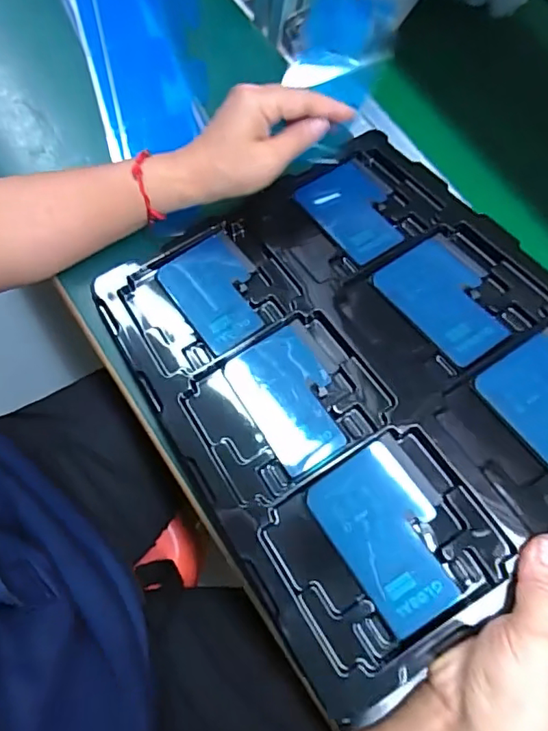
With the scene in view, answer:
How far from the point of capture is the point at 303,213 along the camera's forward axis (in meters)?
0.429

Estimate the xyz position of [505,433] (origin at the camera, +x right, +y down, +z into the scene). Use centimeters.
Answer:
(13.9, 3.8, 36.0)

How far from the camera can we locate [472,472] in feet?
1.155

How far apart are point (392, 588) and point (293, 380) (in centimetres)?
13.4

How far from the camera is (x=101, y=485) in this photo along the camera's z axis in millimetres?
531

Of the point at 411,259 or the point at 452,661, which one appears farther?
the point at 411,259

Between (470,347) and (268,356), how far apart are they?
5.23 inches

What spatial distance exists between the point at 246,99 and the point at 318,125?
0.198 ft

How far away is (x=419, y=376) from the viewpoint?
37.3cm

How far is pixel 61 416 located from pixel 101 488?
89 mm

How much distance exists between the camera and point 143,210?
1.274 ft

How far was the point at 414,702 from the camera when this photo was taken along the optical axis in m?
0.333

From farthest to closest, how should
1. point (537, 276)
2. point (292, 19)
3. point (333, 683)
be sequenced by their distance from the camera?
point (292, 19), point (537, 276), point (333, 683)

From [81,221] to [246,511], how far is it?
243mm

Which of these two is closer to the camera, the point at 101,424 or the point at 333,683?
the point at 333,683

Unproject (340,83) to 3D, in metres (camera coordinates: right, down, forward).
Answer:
(0.052, -0.230, 0.417)

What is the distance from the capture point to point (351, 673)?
31.9 cm

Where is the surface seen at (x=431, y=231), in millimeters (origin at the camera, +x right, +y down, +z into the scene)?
(116, -105, 412)

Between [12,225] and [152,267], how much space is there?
11.2 centimetres

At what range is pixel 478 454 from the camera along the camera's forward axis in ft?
1.167

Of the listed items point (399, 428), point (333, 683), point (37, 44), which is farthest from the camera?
point (37, 44)

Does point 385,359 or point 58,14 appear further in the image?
point 58,14

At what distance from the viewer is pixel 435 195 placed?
423 millimetres
